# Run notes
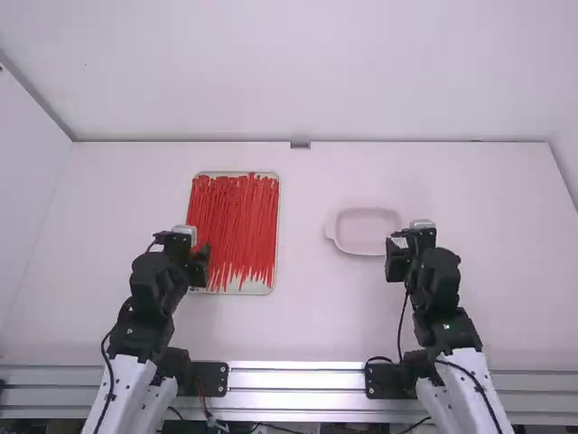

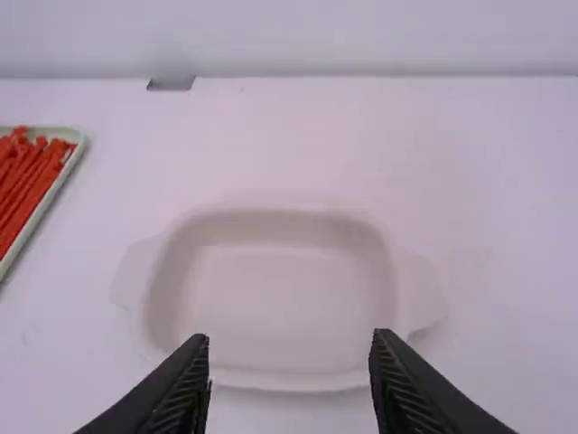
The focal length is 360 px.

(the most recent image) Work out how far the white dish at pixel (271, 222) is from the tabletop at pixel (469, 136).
258 millimetres
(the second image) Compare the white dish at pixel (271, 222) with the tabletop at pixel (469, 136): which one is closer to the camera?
The white dish
